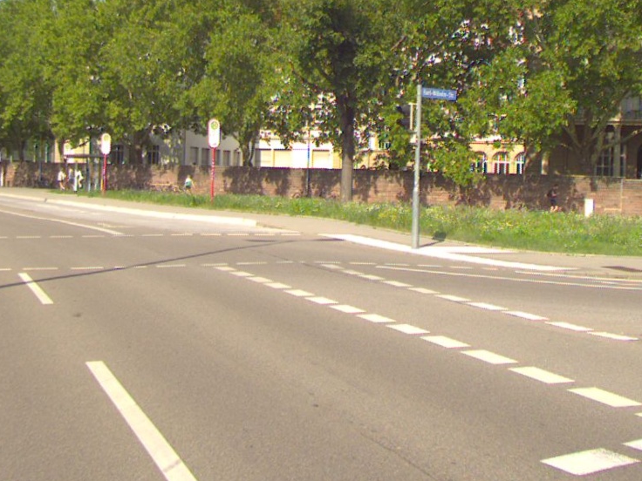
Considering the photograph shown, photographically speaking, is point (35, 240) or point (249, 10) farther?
point (249, 10)

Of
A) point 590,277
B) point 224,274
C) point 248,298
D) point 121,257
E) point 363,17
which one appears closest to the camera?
point 248,298

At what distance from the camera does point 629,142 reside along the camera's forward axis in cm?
5694

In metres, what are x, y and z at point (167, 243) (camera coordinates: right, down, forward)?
(-3.07, 0.06, 17.08)

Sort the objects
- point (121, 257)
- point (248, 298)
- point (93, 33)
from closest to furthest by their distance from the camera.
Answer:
point (248, 298) → point (121, 257) → point (93, 33)

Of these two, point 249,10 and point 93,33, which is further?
point 93,33

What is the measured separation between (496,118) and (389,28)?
1829 centimetres

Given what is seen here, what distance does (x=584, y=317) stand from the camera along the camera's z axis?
963 cm

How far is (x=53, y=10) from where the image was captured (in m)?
67.8

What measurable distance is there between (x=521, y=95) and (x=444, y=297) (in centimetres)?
3577

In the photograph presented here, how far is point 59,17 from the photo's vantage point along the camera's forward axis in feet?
207

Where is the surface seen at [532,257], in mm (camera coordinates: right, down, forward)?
(4365, 317, 18467)

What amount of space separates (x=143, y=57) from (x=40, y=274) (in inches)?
1871

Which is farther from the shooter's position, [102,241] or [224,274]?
[102,241]

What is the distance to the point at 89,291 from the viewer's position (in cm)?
1038

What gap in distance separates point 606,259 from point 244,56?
3622 centimetres

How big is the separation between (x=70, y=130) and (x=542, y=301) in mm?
56456

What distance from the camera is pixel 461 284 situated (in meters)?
12.4

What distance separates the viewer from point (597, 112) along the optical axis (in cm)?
4916

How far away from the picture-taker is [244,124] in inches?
2034

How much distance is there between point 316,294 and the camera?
35.0 ft

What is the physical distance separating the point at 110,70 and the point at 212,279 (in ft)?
162

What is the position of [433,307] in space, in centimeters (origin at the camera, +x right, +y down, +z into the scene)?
(124, 70, 984)
